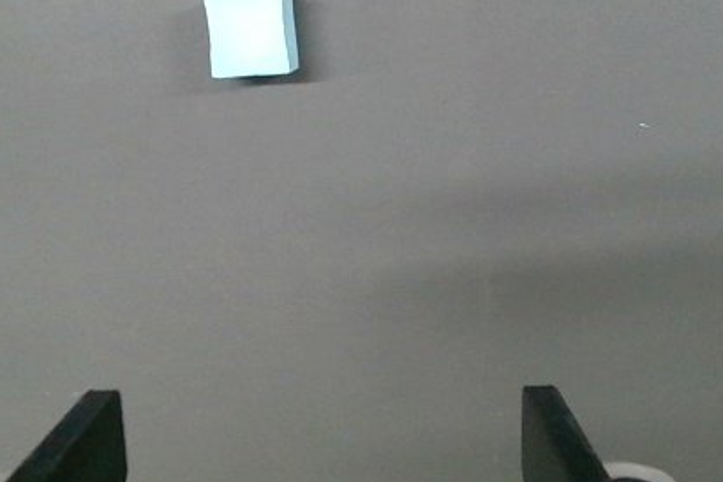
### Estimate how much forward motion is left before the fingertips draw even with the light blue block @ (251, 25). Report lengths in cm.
Roughly 35.4 cm.

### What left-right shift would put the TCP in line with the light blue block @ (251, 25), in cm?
Left by 7.7 cm.

